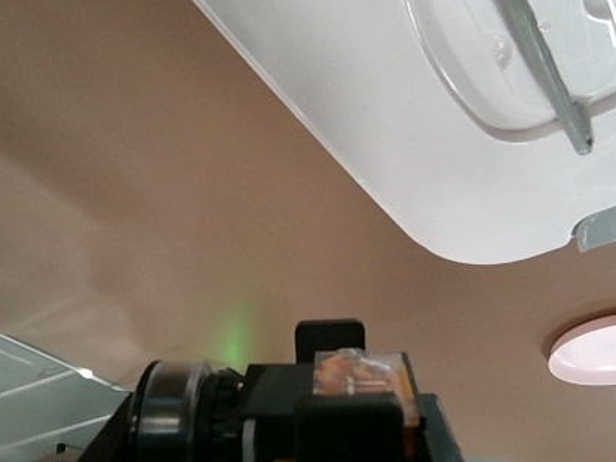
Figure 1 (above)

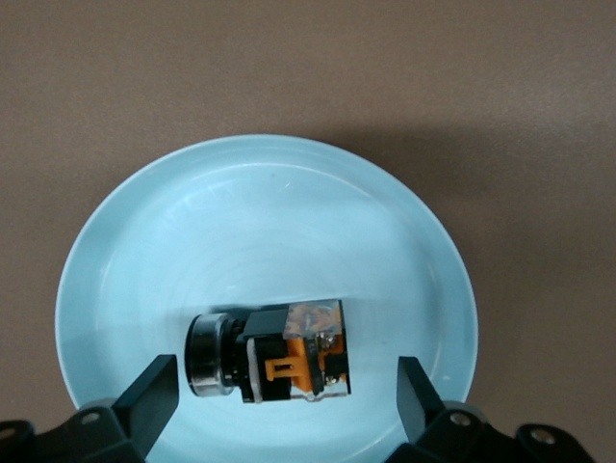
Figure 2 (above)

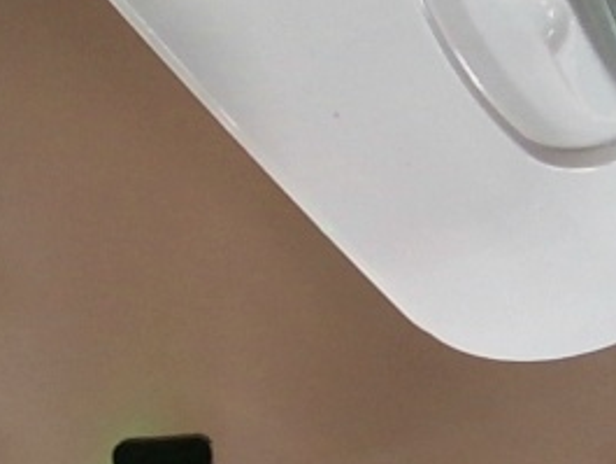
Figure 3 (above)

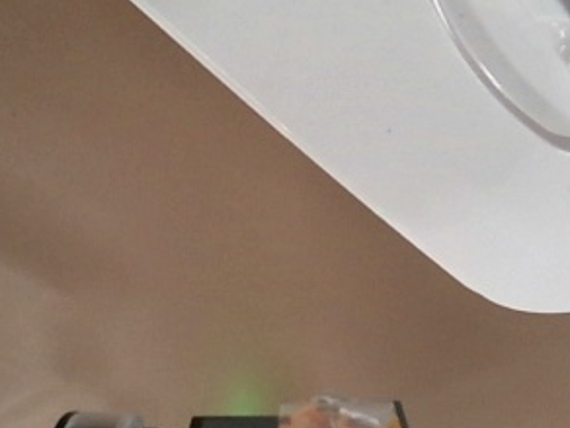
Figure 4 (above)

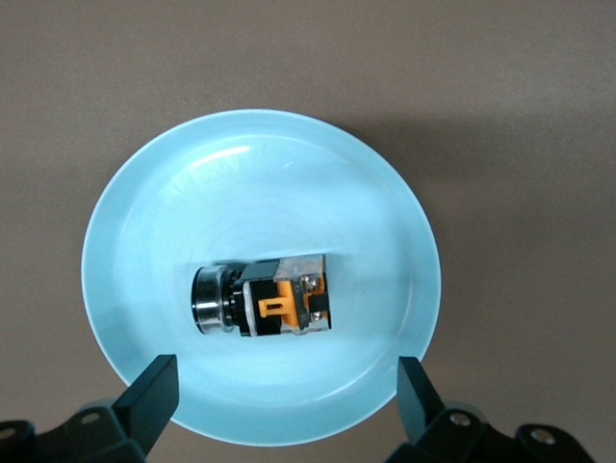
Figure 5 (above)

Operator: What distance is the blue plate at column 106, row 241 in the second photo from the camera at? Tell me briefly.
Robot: Roughly 15.9 centimetres from the viewpoint.
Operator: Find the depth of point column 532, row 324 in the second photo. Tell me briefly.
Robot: Close to 18.1 centimetres.
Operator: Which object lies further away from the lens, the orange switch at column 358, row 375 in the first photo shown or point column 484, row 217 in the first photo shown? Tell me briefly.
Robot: Point column 484, row 217 in the first photo shown is more distant.
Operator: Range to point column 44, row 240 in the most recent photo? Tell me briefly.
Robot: Point column 44, row 240 in the most recent photo sits about 20.7 centimetres away.
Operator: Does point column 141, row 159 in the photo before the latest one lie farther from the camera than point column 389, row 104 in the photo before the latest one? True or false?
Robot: true
